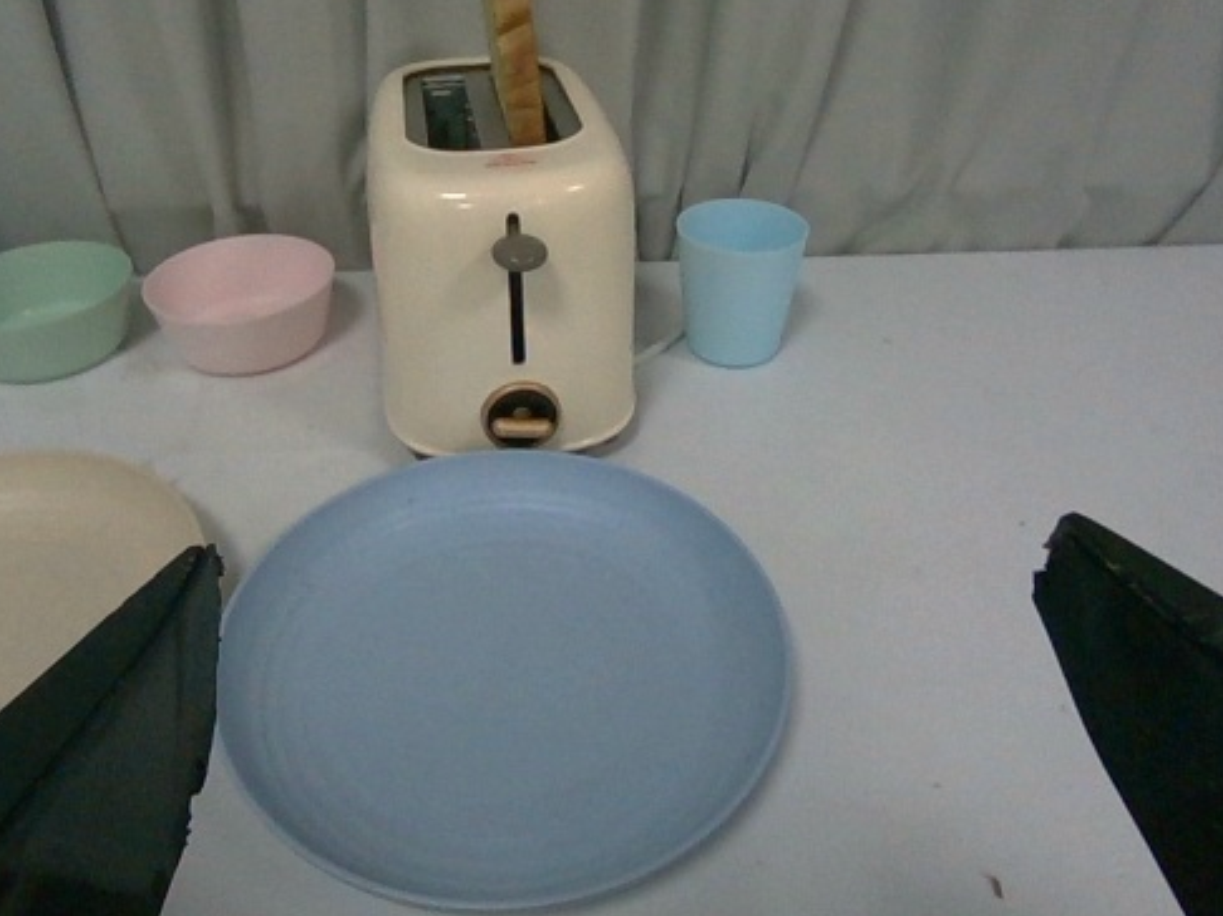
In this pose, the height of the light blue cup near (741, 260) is 8.6 cm.
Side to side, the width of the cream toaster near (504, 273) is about 12.7 cm.
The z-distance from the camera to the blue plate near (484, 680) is 40.8 cm.
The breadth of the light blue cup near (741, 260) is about 6.5 cm.
